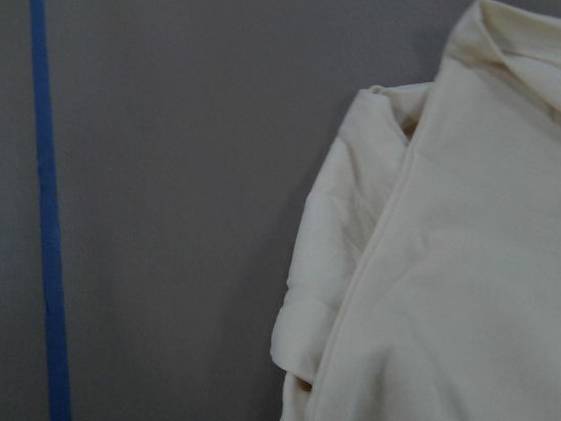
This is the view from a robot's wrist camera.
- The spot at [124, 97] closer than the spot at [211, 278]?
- no
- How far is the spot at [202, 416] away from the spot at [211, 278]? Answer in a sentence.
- The estimated distance from the spot at [211, 278] to the spot at [202, 416] is 59 millimeters.
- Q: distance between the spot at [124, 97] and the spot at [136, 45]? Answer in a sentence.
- As the crow flies, the spot at [124, 97] to the spot at [136, 45] is 35 millimeters.
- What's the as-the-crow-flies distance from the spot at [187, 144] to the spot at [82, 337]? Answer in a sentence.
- The vector from the spot at [187, 144] to the spot at [82, 337] has a length of 106 millimeters.
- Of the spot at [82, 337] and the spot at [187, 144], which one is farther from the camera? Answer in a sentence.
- Comparing the spot at [82, 337] and the spot at [187, 144], the more distant object is the spot at [187, 144].
